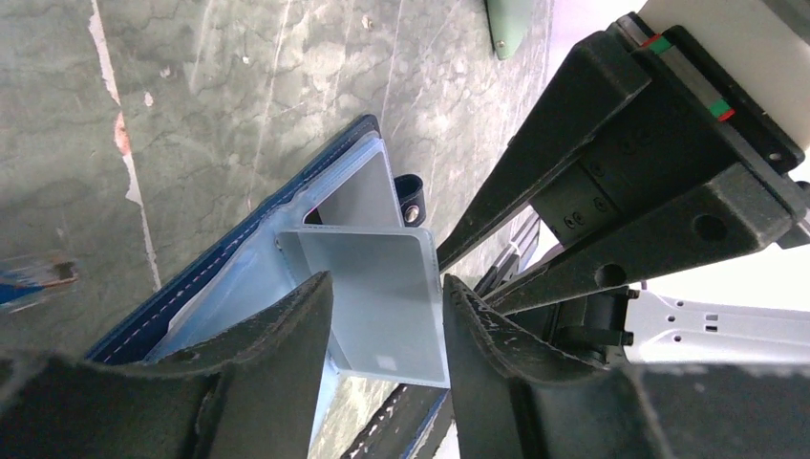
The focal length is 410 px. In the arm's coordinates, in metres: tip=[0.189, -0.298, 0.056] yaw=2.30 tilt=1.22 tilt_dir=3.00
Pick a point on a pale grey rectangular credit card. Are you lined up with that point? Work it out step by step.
Pale grey rectangular credit card: pixel (373, 264)
Where the gripper would land if lowered vertically: (387, 280)
Gap right in the image ≈ -0.002 m
Gap up in the image ≈ 0.006 m
Image right, in the arm's axes = (cos(yaw), sin(yaw)) = (cos(2.30), sin(2.30)) = (-0.666, 0.746)
Image up, in the arm's axes = (-sin(yaw), cos(yaw)) = (-0.746, -0.666)
Move = gap right · image right + gap up · image up = -0.002 · (-0.666, 0.746) + 0.006 · (-0.746, -0.666) = (-0.003, -0.005) m
Goal = tip + move = (0.189, -0.298) + (-0.003, -0.005) = (0.186, -0.303) m
Distance to move = √((-0.003)² + (-0.005)²) = 0.006 m
Lined up (within 0.02 m)? 0.006 < 0.02, so yes
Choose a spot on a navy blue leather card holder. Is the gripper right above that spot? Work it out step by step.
Navy blue leather card holder: pixel (205, 296)
Where the gripper would land if lowered vertically: (387, 280)
Gap right in the image ≈ -0.040 m
Gap up in the image ≈ 0.000 m
Image right, in the arm's axes = (cos(yaw), sin(yaw)) = (cos(2.30), sin(2.30)) = (-0.666, 0.746)
Image up, in the arm's axes = (-sin(yaw), cos(yaw)) = (-0.746, -0.666)
Move = gap right · image right + gap up · image up = -0.040 · (-0.666, 0.746) + 0.000 · (-0.746, -0.666) = (0.027, -0.030) m
Goal = tip + move = (0.189, -0.298) + (0.027, -0.030) = (0.216, -0.328) m
Distance to move = √(0.027² + (-0.030)²) = 0.040 m
Lined up (within 0.02 m)? 0.040 ≥ 0.02, so no
